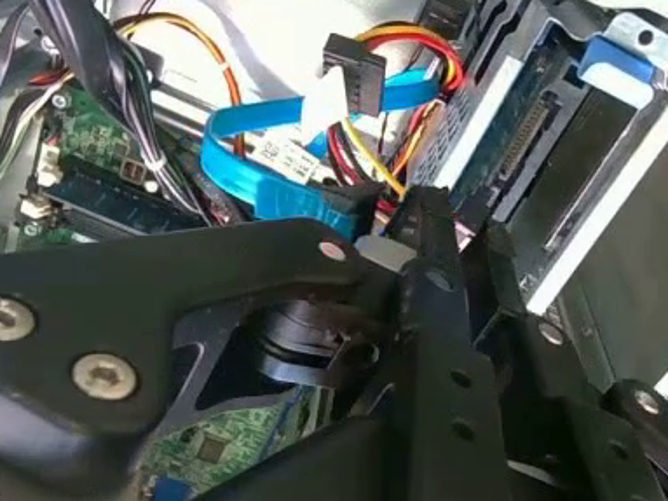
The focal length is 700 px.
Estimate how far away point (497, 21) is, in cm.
20.7
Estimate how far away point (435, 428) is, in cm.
8.0
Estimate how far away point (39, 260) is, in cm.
7.8
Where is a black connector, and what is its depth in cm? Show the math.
Location: (365, 70)
Edge pixels: (350, 110), (356, 41)
Size in the image = √((356 - 350)² + (110 - 41)²) = 69 px
Actual size ≈ 1.7 cm
Depth = focal length · actual size / size in the image = 700 · 1.7 / 69 = 17.2 cm
